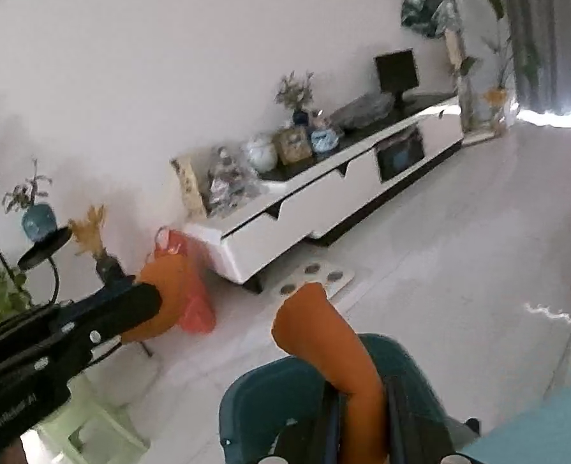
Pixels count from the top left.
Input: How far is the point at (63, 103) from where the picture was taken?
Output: about 4.8 ft
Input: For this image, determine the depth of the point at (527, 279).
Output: about 4.4 ft
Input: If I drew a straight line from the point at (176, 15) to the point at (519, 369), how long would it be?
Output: about 6.9 ft
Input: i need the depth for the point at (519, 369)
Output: about 3.3 ft
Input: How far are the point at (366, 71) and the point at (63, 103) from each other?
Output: about 6.3 ft
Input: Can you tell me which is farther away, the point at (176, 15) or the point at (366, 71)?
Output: the point at (366, 71)
